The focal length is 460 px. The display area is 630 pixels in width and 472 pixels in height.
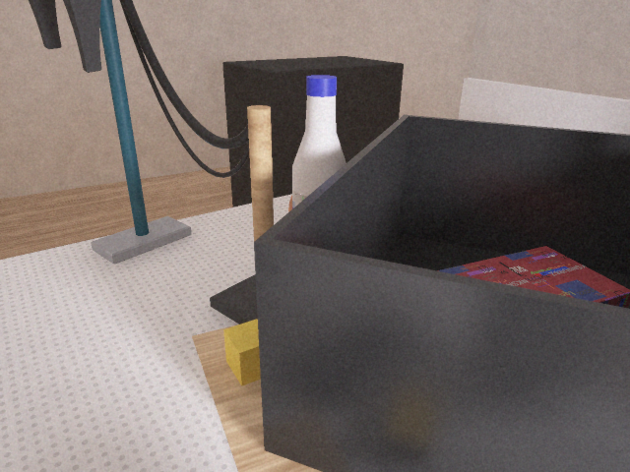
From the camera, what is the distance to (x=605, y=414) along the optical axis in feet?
0.739

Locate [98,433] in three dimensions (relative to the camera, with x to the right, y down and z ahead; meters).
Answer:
(-0.163, 0.149, 0.351)

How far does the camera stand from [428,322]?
0.793 ft

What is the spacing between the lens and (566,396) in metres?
0.229

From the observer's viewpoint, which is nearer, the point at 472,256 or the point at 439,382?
the point at 439,382

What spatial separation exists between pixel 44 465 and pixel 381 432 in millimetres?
237

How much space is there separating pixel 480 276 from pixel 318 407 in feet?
0.821

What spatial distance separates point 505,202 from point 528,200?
2.6 cm

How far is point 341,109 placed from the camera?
2.076 metres

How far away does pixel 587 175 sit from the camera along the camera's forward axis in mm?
540

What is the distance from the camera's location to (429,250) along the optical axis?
62.0cm

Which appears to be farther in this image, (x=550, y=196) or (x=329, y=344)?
(x=550, y=196)

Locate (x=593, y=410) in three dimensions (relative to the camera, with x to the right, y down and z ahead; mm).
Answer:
(136, 85, 227)

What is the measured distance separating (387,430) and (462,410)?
0.051 metres

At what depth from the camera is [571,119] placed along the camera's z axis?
0.815m

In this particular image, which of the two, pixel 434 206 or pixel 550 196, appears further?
pixel 434 206

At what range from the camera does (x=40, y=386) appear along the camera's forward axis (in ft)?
1.291
